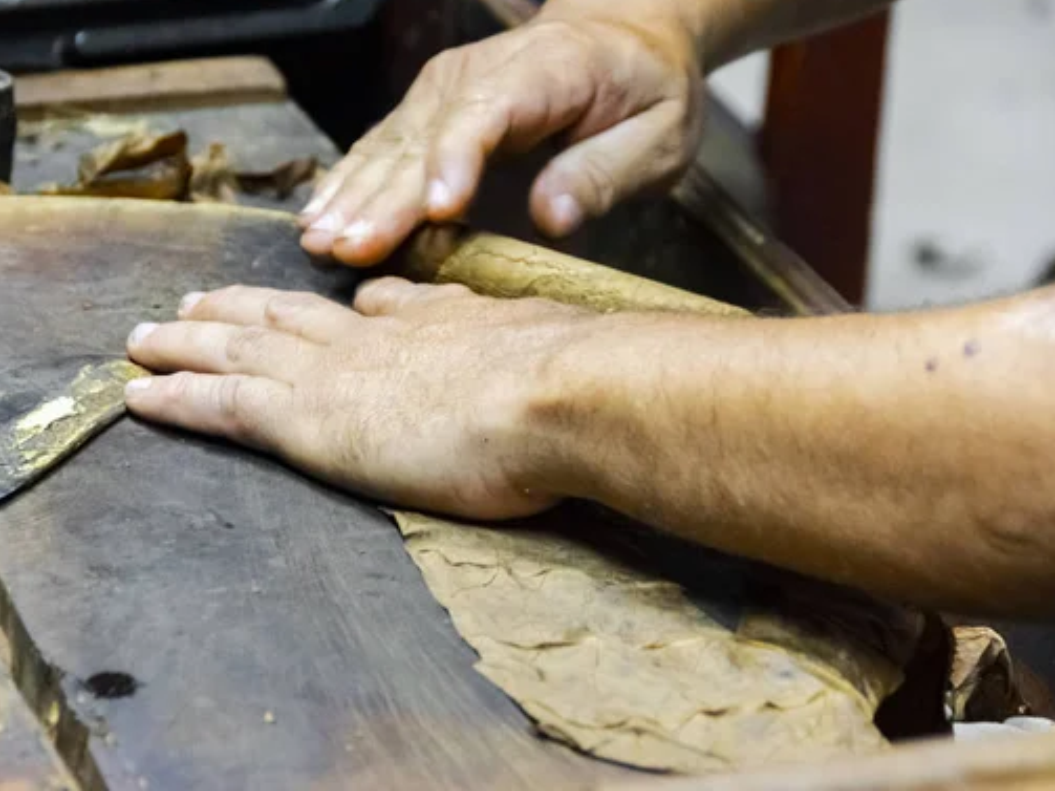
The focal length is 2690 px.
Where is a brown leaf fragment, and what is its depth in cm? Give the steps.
Pixel: (655, 651)
Edges: (407, 550), (881, 735)
Size in the image = √((881 − 407)² + (735 − 550)²) = 509 px
True size ≈ 19.4 cm
Depth = focal length × true size ÷ size in the image = 2690 × 19.4 ÷ 509 = 102.5 cm
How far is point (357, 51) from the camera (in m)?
1.66
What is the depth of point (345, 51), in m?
1.66
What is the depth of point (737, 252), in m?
1.41
